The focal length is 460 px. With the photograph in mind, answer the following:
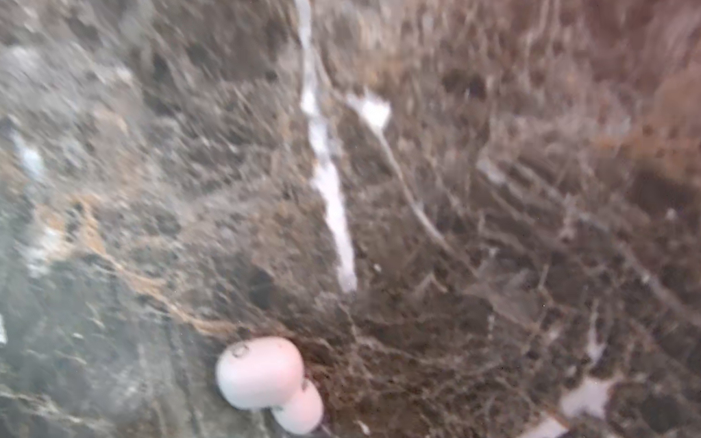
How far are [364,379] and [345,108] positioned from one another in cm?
6.4

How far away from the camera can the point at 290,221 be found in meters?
0.120

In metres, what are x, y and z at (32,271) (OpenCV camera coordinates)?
(-0.096, 0.015, 0.124)

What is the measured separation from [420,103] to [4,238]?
0.125m

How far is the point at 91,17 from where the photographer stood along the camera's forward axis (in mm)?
124

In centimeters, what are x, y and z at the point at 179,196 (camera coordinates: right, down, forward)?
(-4.8, -0.6, 12.1)

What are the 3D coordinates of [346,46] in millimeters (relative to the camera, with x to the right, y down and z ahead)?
(-2, -40, 120)

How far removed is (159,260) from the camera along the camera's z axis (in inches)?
4.77

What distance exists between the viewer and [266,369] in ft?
0.345

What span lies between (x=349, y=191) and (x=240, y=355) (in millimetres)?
47

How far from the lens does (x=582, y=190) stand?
0.116 metres

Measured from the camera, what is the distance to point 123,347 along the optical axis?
121mm

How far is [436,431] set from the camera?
116 millimetres

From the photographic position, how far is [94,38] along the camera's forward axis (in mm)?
124

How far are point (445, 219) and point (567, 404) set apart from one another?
48mm

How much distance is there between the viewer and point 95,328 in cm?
12.2

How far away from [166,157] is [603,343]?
0.115 meters

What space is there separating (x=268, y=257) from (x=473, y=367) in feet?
0.184
